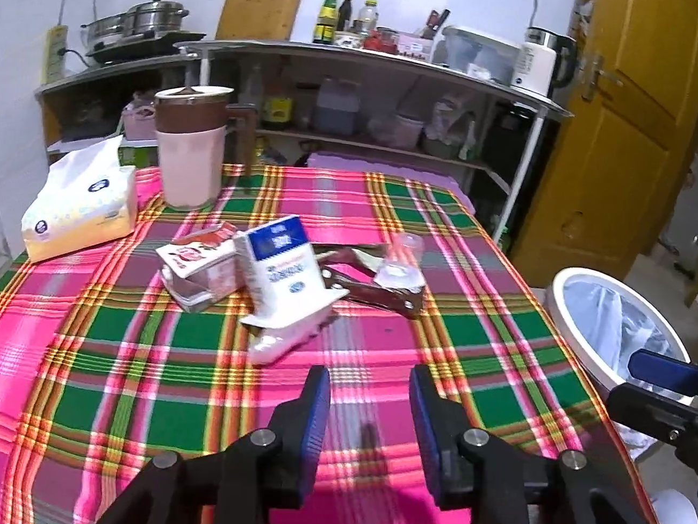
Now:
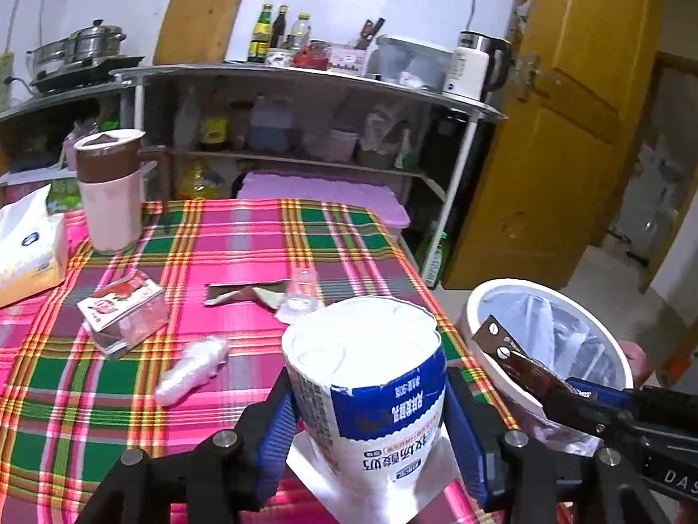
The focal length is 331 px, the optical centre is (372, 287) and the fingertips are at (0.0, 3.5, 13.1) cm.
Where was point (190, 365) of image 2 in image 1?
[292, 321]
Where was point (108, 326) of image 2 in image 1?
[195, 274]
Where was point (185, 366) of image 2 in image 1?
[285, 322]
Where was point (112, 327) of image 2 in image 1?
[198, 275]
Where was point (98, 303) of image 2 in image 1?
[181, 250]
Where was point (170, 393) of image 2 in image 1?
[269, 349]
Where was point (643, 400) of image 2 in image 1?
out of view
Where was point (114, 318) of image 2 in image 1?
[201, 266]
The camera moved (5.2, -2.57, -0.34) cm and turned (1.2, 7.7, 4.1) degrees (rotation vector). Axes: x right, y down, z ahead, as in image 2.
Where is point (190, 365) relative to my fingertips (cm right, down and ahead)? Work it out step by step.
Match in image 1: (292, 321)
Lens distortion: too large to triangulate
Estimated depth ≈ 20.1 cm
Right of the camera ≈ -12.7 cm
Down from the camera ≈ 5.4 cm
Offset = (right, down, depth) - fingertips = (-12.7, 5.4, 20.1) - (0.0, 3.5, 13.1) = (-12.7, 1.9, 7.0) cm
Is that point where the fingertips would close? no
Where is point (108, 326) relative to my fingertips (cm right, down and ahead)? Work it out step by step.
Match in image 1: (195, 274)
Lens distortion: too large to triangulate
Estimated depth ≈ 19.3 cm
Right of the camera ≈ -20.2 cm
Down from the camera ≈ 3.0 cm
Offset = (right, down, depth) - fingertips = (-20.2, 3.0, 19.3) - (0.0, 3.5, 13.1) = (-20.2, -0.5, 6.2) cm
Is that point where the fingertips would close? no
